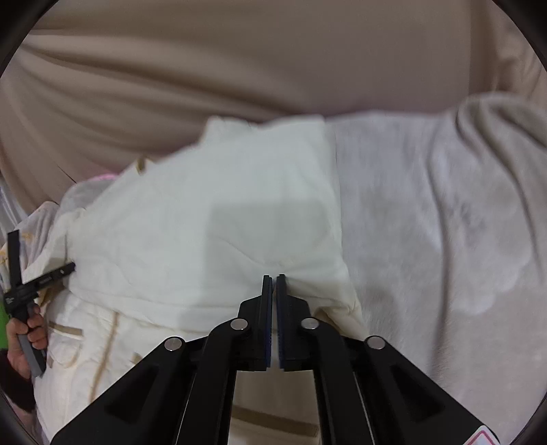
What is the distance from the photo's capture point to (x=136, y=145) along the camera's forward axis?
0.345 meters

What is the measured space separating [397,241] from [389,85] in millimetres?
244

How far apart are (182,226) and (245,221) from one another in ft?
0.234

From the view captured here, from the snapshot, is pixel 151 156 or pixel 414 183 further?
pixel 151 156

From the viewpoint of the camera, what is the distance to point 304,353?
0.217 feet

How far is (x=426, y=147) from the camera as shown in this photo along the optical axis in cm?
21.7

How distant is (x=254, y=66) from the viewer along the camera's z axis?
23.3 cm

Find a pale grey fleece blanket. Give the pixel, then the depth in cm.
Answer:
(427,219), 17.1 cm

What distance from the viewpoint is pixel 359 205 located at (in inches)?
8.15

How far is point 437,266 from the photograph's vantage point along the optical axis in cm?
14.5

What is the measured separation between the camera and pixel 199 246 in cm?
18.1

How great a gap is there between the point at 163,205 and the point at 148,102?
208mm

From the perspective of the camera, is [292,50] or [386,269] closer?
[386,269]

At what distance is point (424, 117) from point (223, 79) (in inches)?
12.71

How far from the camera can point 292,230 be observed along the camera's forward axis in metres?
0.156

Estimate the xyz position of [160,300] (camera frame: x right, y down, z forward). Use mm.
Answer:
(-108, 66, 172)

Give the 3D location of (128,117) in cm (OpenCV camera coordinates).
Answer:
(-26.7, -20.4, 28.1)
